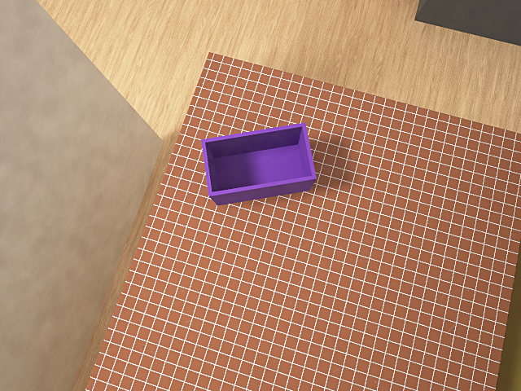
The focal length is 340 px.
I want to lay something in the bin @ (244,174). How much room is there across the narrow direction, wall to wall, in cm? around 7.6 centimetres
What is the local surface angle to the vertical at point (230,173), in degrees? around 90°
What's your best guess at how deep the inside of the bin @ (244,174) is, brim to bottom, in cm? around 7.9 centimetres
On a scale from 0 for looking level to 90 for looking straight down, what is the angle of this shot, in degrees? around 79°
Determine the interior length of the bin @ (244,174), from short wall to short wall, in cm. around 14.5 centimetres
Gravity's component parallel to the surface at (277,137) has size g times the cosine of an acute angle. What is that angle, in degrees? around 0°
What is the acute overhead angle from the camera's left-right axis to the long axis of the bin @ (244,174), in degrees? around 9°
